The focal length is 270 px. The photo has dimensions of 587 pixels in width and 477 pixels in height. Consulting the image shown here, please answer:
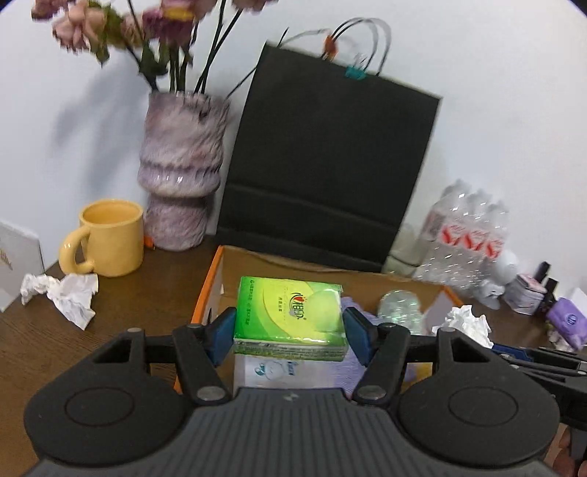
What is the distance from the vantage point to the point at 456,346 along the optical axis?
82 millimetres

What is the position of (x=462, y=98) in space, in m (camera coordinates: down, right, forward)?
(-0.278, 0.320, 0.387)

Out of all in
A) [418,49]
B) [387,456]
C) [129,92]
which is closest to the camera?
[387,456]

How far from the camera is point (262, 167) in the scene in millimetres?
348

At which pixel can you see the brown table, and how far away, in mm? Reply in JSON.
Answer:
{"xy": [139, 293], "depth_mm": 303}

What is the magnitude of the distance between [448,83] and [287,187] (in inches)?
14.50

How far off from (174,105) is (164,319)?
26.5 cm

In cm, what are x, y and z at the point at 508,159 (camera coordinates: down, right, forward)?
(-18.5, 46.4, 42.8)

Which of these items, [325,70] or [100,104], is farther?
[100,104]

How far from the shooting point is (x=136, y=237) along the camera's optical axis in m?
0.322

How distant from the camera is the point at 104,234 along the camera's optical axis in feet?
0.917

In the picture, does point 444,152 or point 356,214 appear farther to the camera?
point 444,152

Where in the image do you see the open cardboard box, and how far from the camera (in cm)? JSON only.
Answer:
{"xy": [210, 279], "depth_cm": 25.2}

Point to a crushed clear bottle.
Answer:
(397,305)

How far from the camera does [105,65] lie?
1.187ft

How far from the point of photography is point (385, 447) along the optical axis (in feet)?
0.132

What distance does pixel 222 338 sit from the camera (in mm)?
111

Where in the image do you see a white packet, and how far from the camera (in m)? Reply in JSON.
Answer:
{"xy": [269, 370], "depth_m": 0.207}

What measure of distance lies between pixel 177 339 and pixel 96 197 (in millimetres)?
568

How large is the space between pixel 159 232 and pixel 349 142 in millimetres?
308

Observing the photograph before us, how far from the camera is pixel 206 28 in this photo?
0.347m
